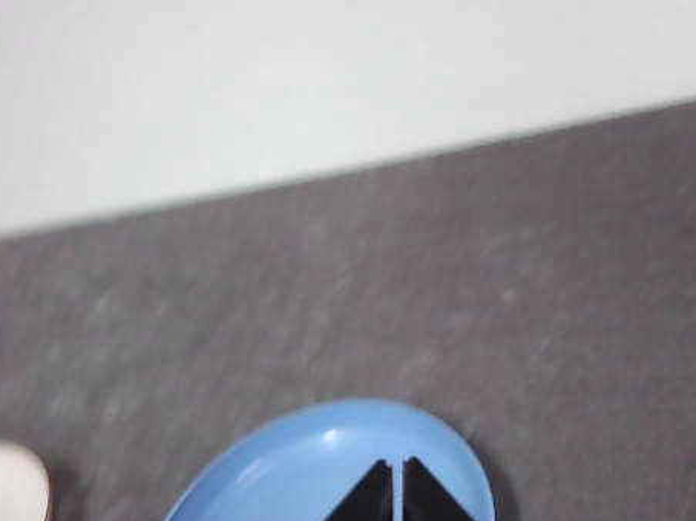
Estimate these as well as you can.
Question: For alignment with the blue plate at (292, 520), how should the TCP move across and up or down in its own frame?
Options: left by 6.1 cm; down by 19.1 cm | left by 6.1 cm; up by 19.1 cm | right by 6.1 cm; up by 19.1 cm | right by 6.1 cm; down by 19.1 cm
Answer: left by 6.1 cm; down by 19.1 cm

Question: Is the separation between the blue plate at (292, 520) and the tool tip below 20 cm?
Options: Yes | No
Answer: No

